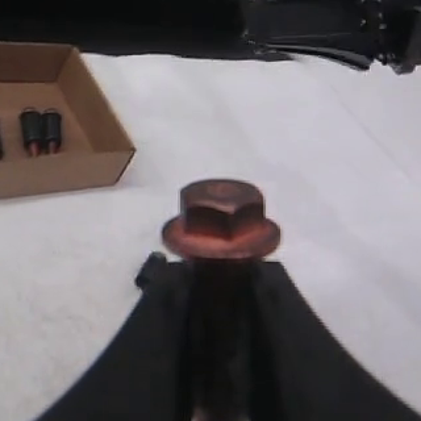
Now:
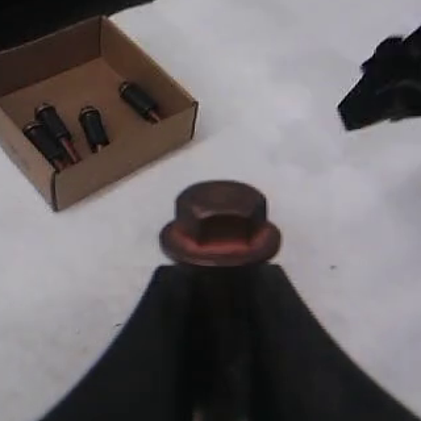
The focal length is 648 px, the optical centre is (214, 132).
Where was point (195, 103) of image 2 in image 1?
[132, 149]
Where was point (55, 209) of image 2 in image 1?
out of view
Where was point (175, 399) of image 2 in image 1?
on the gripper
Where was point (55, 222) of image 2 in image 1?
out of view
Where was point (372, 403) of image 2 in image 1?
on the gripper
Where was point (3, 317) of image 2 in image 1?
out of view
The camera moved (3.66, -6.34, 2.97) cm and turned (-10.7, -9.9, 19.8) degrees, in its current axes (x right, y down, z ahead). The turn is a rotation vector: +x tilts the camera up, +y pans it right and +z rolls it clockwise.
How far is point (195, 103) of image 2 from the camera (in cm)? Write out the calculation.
Same point in image 1: (132, 149)
Lens distortion: small
Corrected for the turn = (132, 149) rotated by (10.7, 9.9, -19.8) degrees = (232, 37)
Shift in y = 37 - 103 = -66 px
Pixels from centre = 37 - 132 = -95 px
Depth = (focal length * move down - pixels from centre * move ahead) / shift = (648 * (-6.34) - (-95) * 2.97) / (-66) = (-4108.32 - (-282.15)) / (-66) = -3826.17 / (-66) = 58.0 cm
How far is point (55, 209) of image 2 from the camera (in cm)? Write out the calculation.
Same point in image 1: out of view, so can't triangulate
Estimated depth ~ 53.9 cm
